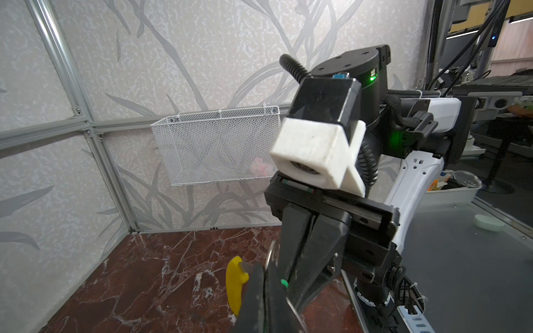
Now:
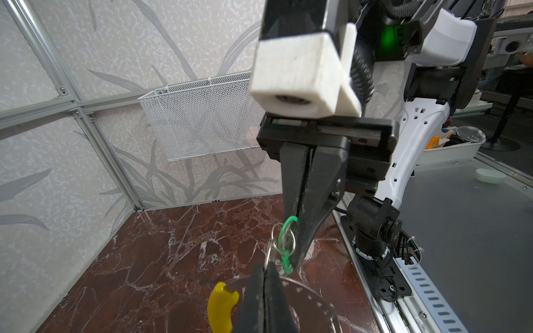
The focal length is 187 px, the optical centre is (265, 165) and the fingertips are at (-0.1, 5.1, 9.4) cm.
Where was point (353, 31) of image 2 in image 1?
[363, 127]
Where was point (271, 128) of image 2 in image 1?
[279, 186]
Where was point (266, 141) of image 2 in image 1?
[273, 197]
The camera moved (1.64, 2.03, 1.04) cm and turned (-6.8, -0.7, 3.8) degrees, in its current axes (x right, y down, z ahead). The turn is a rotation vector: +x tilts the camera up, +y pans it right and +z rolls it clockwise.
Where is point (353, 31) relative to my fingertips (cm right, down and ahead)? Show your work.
Same point in image 1: (363, 127)
Lens distortion: small, but non-square pixels can throw off triangulation
Depth ≈ 8.8 cm
Right of the camera ≈ 4.1 cm
Down from the camera ≈ -5.9 cm
From the fingertips = (right, down, depth) − fingertips = (4.1, -5.9, 8.8) − (-0.1, 5.1, 9.4) = (4.2, -11.0, -0.6) cm
Is that point where the fingertips would close? no
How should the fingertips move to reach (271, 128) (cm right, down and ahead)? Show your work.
Same point in image 1: (279, 186)
Lens distortion: small, but non-square pixels can throw off triangulation
Depth ≈ 15.2 cm
Right of the camera ≈ 0.4 cm
Down from the camera ≈ -2.8 cm
From the fingertips = (right, down, depth) − fingertips = (0.4, -2.8, 15.2) − (-0.1, 5.1, 9.4) = (0.5, -7.9, 5.8) cm
Is that point where the fingertips would close? no
